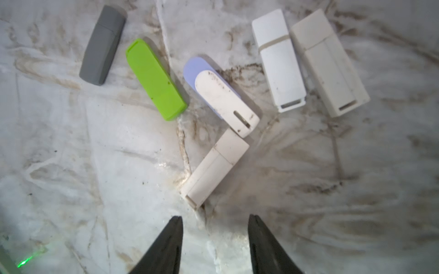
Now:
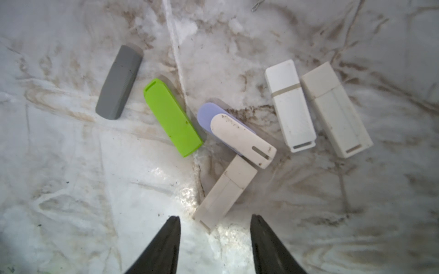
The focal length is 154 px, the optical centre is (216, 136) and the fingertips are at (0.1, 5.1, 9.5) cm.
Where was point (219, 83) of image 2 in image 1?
[204, 42]
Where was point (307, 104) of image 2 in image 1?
[296, 57]
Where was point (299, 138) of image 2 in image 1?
[287, 95]
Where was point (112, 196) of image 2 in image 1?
[97, 164]
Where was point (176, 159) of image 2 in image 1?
[160, 125]
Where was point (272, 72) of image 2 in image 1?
[259, 24]
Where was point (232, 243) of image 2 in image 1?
[217, 213]
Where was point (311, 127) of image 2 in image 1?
[301, 83]
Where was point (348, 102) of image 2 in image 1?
[342, 54]
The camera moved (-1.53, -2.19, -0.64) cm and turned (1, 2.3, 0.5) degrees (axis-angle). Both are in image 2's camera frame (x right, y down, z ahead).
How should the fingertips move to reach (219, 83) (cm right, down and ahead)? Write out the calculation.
Same point in image 1: (204, 42)
Lens distortion: small
Corrected for the turn = (204, 42) rotated by (-1, -2.3, -0.5) degrees = (197, 45)
Shift in y = 45 - 83 = -38 px
Pixels from centre = 45 - 136 = -91 px
Depth = (focal length * move down - pixels from centre * move ahead) / shift = (154 * (-2.19) - (-91) * (-0.64)) / (-38) = (-337.26 - 58.24) / (-38) = -395.5 / (-38) = 10.4 cm
Right of the camera ~ 0.2 cm
Down from the camera ~ -3.3 cm
Offset = (right, down, depth) - fingertips = (0.2, -3.3, 10.4) - (0.1, 5.1, 9.5) = (0.1, -8.4, 0.9) cm
Between the fingers? no
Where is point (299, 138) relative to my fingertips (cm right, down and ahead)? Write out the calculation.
Same point in image 1: (287, 95)
Lens distortion: small
Corrected for the turn = (287, 95) rotated by (-1, -2.3, -0.5) degrees = (279, 98)
Shift in y = 98 - 138 = -40 px
Pixels from centre = 98 - 136 = -38 px
Depth = (focal length * move down - pixels from centre * move ahead) / shift = (154 * (-2.19) - (-38) * (-0.64)) / (-40) = (-337.26 - 24.32) / (-40) = -361.58 / (-40) = 9.0 cm
Right of the camera = (x - centre x) * depth / focal length = (299 - 216) * 9.0 / 154 = 4.9 cm
Down from the camera = (y - centre y) * depth / focal length = (138 - 136) * 9.0 / 154 = 0.1 cm
Offset = (right, down, depth) - fingertips = (4.9, 0.1, 9.0) - (0.1, 5.1, 9.5) = (4.8, -5.0, -0.5) cm
Between the fingers? no
